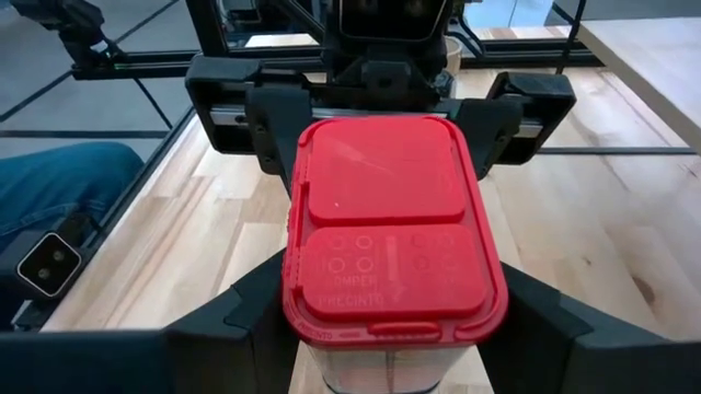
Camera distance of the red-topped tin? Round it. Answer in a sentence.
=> The red-topped tin appears at a camera distance of 7 cm.
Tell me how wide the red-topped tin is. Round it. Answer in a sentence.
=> Side to side, the width of the red-topped tin is about 5 cm.
